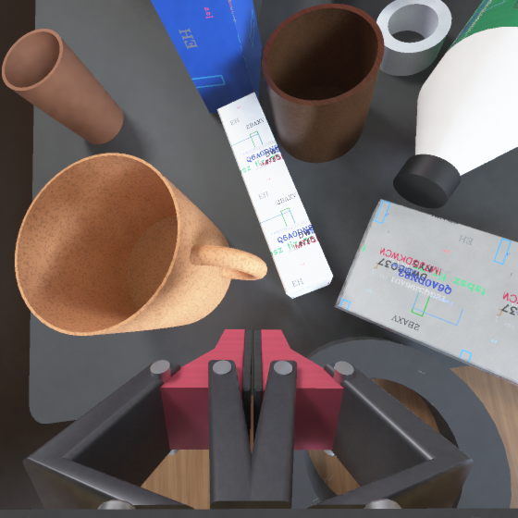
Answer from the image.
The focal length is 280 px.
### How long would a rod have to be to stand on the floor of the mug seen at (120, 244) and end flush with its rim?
Around 0.081 m.

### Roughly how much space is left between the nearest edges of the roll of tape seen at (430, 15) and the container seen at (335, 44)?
Around 0.028 m.

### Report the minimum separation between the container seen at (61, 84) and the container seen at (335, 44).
Around 0.135 m.

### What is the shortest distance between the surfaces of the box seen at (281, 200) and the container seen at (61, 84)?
Around 0.108 m.

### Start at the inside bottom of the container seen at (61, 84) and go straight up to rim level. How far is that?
Around 0.061 m.

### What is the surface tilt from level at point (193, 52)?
Around 90°.

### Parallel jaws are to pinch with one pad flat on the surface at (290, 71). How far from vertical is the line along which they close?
Around 89°.

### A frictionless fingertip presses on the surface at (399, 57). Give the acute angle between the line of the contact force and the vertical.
Around 90°.

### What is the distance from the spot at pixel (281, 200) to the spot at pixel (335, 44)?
Around 0.112 m.

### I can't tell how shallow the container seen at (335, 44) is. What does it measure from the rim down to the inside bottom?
Around 0.055 m.

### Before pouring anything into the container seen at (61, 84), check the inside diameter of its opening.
Around 0.044 m.

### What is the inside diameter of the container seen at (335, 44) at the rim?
Around 0.060 m.

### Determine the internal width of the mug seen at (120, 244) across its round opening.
Around 0.084 m.

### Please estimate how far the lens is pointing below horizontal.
Around 74°.

